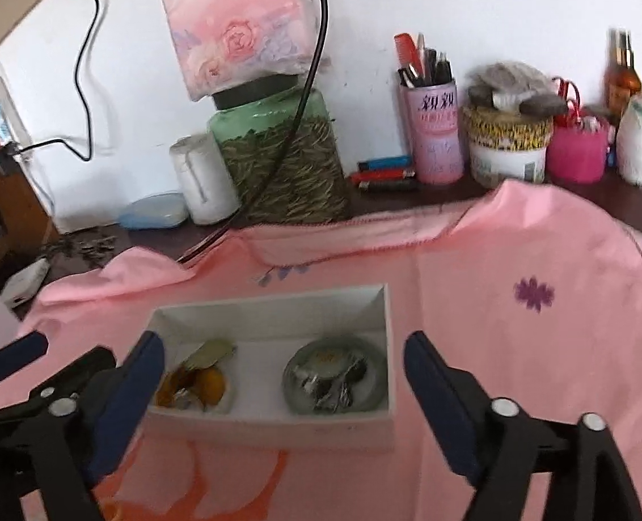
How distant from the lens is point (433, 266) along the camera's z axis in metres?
0.29

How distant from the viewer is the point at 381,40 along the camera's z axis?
34.2cm

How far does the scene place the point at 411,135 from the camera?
0.37m

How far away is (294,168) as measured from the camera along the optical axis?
313mm

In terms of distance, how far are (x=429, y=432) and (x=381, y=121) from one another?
35.8cm

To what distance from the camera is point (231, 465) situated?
0.628ft

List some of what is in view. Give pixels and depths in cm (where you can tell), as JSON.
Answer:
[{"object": "white open box", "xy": [270, 311], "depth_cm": 24.9}, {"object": "pink pen cup", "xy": [437, 130], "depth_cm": 34.3}, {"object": "pink cloth", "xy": [514, 356], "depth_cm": 20.2}, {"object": "black cable", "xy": [299, 119]}]

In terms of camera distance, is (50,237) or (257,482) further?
(50,237)

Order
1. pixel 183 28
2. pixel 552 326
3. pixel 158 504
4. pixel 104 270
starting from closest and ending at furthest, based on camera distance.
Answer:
1. pixel 158 504
2. pixel 552 326
3. pixel 183 28
4. pixel 104 270

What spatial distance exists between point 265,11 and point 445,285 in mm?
273

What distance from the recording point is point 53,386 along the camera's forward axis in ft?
0.37

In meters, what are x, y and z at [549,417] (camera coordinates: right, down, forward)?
(0.140, 0.095, 0.162)

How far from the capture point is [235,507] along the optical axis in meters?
0.17

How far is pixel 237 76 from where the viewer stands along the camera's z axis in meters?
0.27

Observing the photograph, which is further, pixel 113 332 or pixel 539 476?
pixel 113 332

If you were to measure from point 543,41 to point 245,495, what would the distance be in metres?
0.53

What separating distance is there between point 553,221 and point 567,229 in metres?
0.02

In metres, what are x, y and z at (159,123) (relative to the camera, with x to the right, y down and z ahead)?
(-0.232, -0.200, 0.440)
